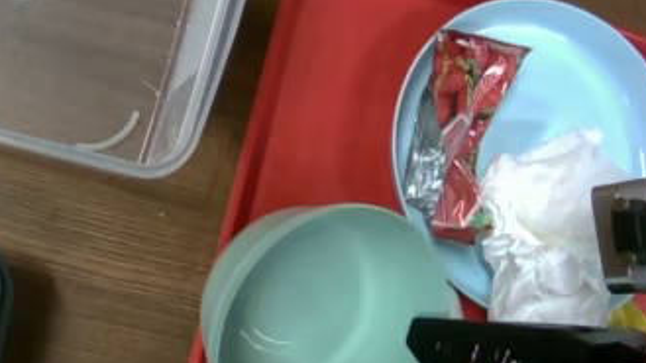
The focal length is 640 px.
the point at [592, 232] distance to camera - 34.2 centimetres
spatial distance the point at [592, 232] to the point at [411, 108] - 10.7 centimetres
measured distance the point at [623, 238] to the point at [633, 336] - 4.1 centimetres
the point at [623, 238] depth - 24.5 centimetres
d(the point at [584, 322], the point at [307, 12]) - 21.3 centimetres
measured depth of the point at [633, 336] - 25.8 centimetres
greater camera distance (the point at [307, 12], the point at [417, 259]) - the point at [307, 12]
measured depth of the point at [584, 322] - 33.4 centimetres
